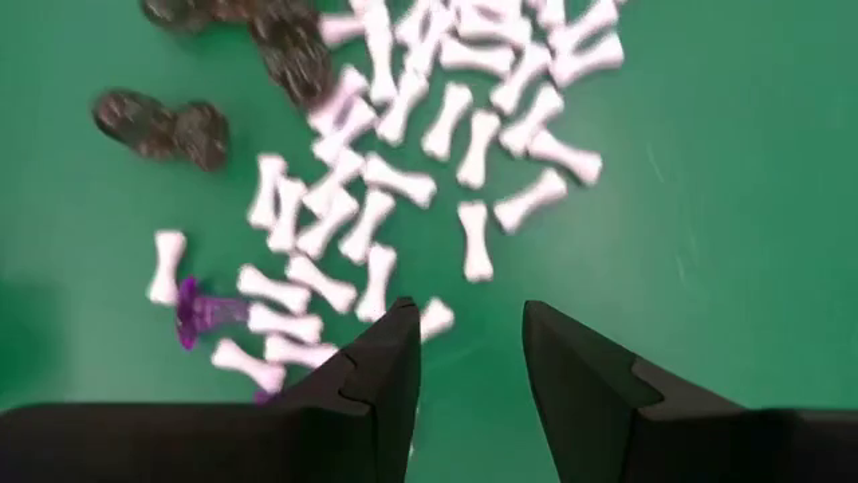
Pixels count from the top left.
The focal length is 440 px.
Prompt: What lateral offset do the fingertips have to make up to be aligned with the white bone at x=433, y=319?
Response: 9mm left

Prompt: What is the projected distance from the fingertips to the white bone at x=433, y=319 along the approach direction?
Response: Roughly 32mm

Prompt: up or down, tool frame, gripper line to the white bone at x=433, y=319, how far
Response: 20mm down

